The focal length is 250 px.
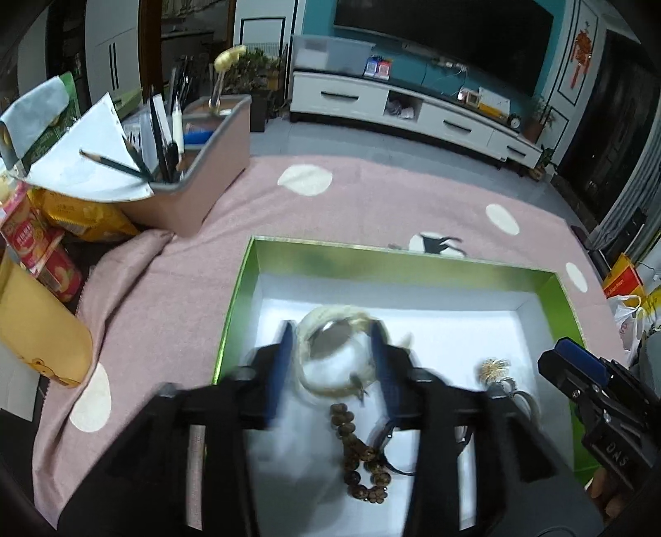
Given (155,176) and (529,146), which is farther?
(529,146)

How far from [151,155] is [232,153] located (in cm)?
10.3

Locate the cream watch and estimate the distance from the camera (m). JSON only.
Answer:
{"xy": [307, 374], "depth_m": 0.166}

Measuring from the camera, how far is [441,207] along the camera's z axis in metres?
0.33

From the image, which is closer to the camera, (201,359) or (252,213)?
(201,359)

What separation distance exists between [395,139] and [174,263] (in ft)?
5.59

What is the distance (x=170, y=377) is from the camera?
0.15m

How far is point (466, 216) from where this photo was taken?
1.084 ft

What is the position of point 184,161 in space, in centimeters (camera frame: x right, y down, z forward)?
(-14.8, -10.1, 21.2)

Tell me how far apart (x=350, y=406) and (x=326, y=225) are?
183 millimetres

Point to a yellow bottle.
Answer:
(37, 322)

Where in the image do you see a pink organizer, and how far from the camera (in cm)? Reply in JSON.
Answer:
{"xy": [198, 198], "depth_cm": 22.7}

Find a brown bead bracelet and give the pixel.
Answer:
[359, 454]

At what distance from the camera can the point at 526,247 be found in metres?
0.31

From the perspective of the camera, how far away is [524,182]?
1.66 m

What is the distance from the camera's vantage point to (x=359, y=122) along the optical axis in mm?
1516

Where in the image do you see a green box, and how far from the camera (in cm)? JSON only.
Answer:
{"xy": [372, 250], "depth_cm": 15.7}

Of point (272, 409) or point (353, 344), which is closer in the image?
point (272, 409)

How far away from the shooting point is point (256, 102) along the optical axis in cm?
121.6

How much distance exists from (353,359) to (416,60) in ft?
6.56

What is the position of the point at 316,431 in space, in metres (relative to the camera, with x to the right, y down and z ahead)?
(-0.009, 0.115, 0.143)

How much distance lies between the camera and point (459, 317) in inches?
8.46
